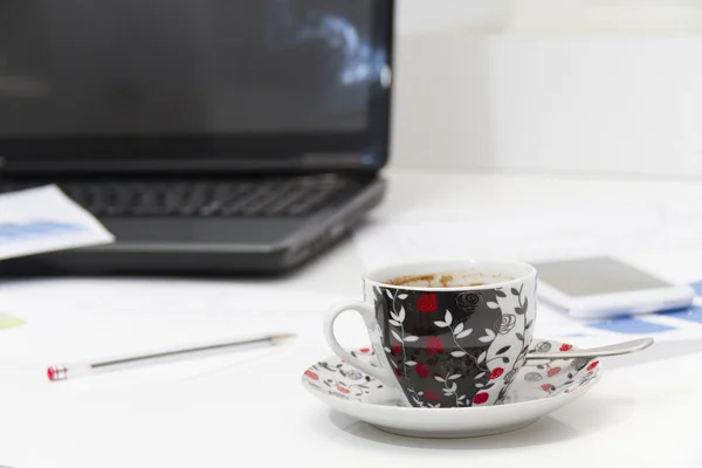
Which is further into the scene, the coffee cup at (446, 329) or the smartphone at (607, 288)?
smartphone

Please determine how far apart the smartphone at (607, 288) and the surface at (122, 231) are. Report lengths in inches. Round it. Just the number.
14

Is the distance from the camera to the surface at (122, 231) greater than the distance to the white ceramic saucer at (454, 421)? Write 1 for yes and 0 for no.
1

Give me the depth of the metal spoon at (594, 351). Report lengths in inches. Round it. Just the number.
29

